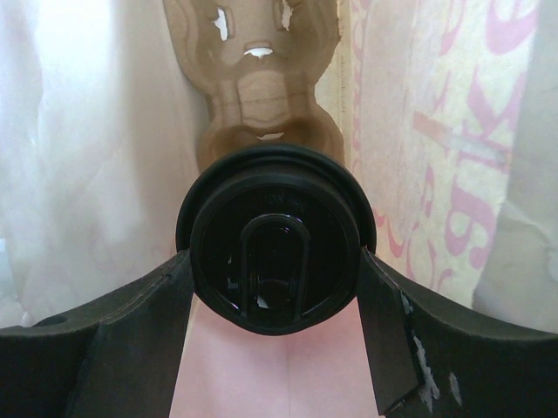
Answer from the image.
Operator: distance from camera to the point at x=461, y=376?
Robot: 6.2 cm.
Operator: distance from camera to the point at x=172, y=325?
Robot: 11.3 cm.
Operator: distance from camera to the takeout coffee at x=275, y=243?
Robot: 14.2 cm.
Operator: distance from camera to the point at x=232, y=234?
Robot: 14.1 cm.
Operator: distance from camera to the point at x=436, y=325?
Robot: 7.3 cm.
